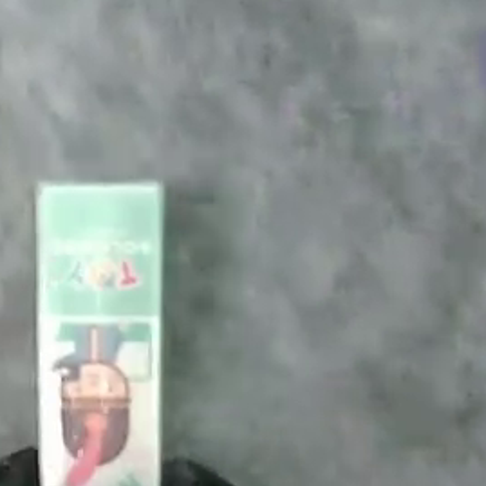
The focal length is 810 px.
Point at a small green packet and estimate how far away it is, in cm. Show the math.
Pixel: (98, 232)
Endpoints: (40, 405), (159, 405)
Apparent size = 159 - 40 = 119 px
Real size ≈ 1.7 cm
Distance from the camera = focal length · real size / apparent size = 810 · 1.7 / 119 = 11.6 cm
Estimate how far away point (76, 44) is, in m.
0.127
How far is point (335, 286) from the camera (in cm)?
13.0
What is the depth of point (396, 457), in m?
0.132
